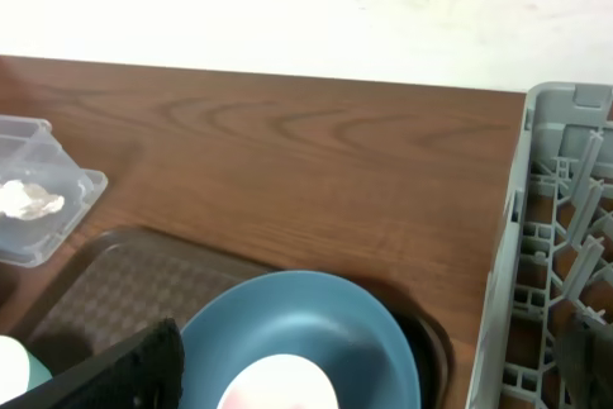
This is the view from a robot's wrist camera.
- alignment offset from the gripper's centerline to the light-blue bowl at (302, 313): Left by 0.055 metres; down by 0.160 metres
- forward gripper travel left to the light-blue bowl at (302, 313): 0.209 metres
